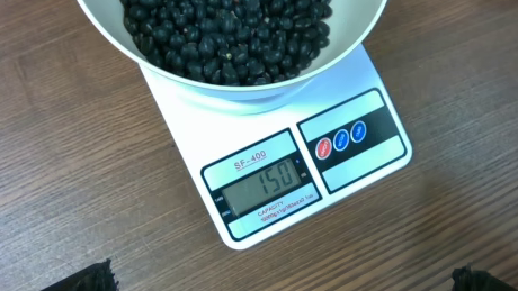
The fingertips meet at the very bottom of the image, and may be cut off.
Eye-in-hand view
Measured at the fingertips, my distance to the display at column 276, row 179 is 16 centimetres.
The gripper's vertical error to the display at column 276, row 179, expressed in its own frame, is 5 centimetres down.
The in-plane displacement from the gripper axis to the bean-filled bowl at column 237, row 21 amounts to 4 centimetres to the left and 5 centimetres up.
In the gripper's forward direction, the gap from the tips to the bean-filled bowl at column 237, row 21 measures 18 centimetres.
